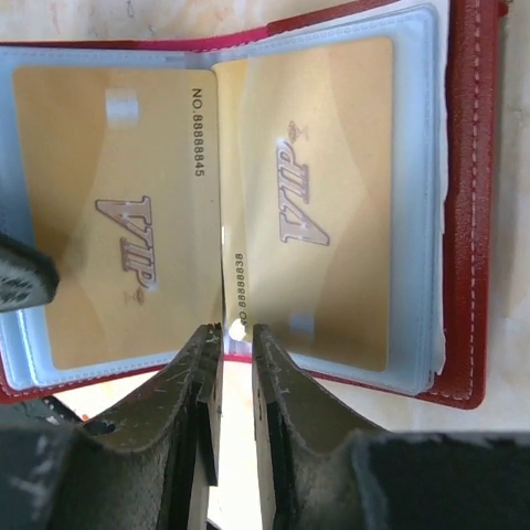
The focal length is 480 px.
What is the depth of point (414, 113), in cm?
11.0
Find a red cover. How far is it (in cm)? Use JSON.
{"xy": [456, 391], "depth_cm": 12.1}
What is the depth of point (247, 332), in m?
0.156
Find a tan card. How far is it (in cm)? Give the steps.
Location: (118, 126)
Endpoints: (112, 70), (150, 354)
Size in pixels = sqrt((150 - 112)**2 + (354 - 70)**2) = 287 px
Actual size ~ 8.3 cm
Depth = focal length * actual size / size in pixels = 480 * 8.3 / 287 = 13.9 cm
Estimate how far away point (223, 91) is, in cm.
14.0
